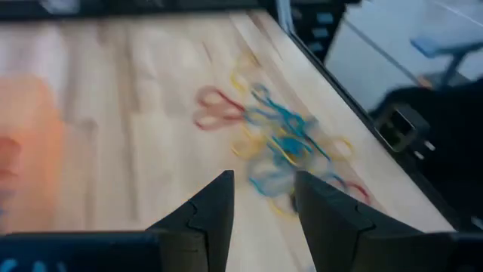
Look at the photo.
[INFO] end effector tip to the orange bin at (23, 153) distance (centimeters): 30.4
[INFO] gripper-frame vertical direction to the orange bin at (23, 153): down
